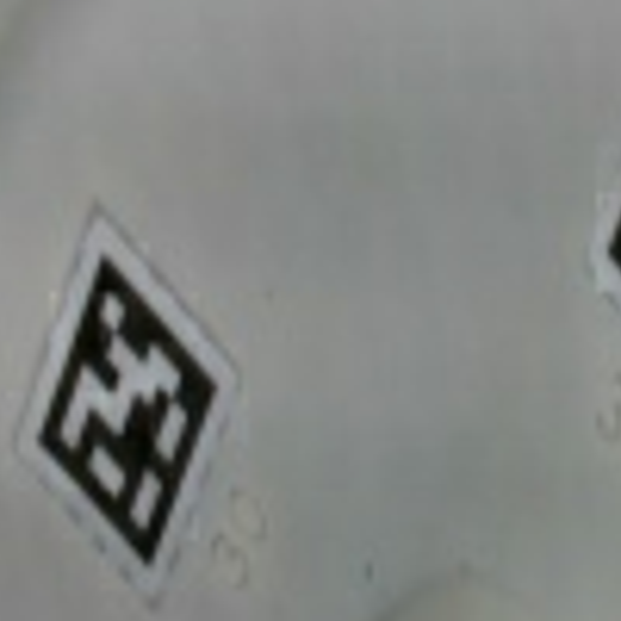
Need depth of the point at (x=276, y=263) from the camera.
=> As far as I can tell, the point at (x=276, y=263) is 15.0cm from the camera.
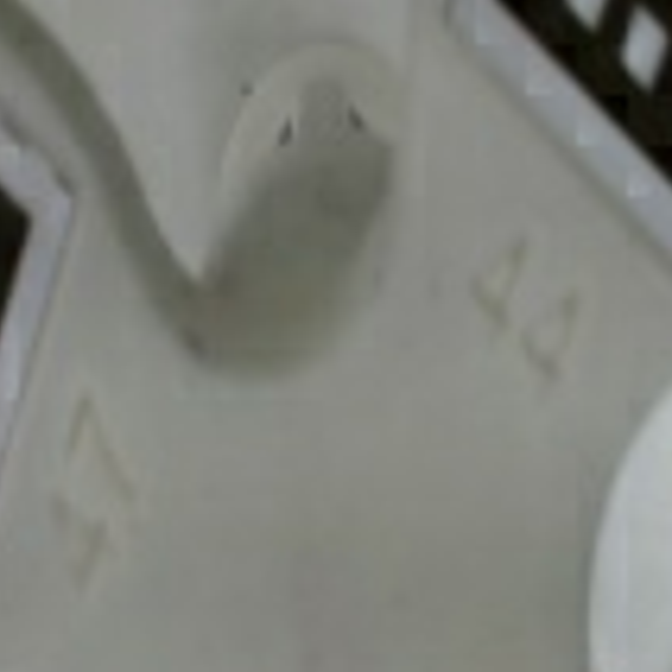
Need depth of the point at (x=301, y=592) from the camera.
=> As far as I can tell, the point at (x=301, y=592) is 8.1cm from the camera.
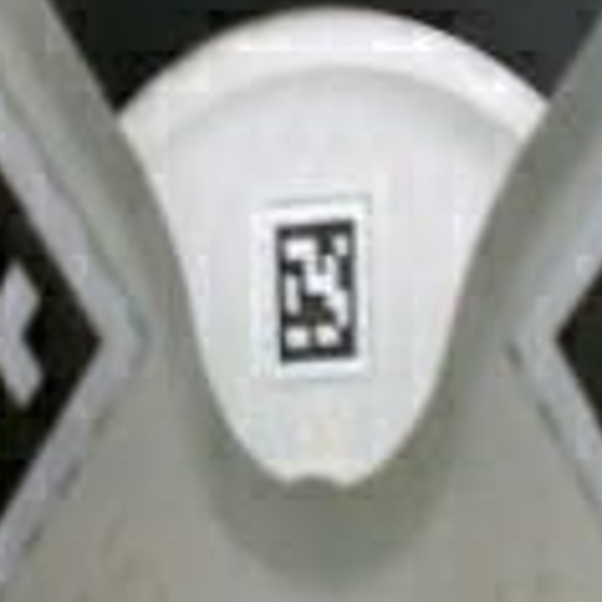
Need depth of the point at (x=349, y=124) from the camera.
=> As far as I can tell, the point at (x=349, y=124) is 19.5cm from the camera.
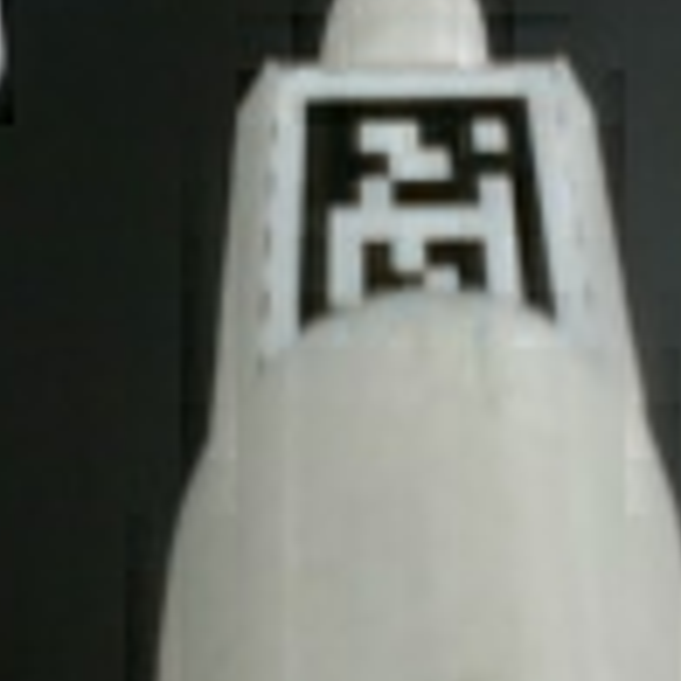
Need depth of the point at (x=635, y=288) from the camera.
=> As far as I can tell, the point at (x=635, y=288) is 23.3cm from the camera.
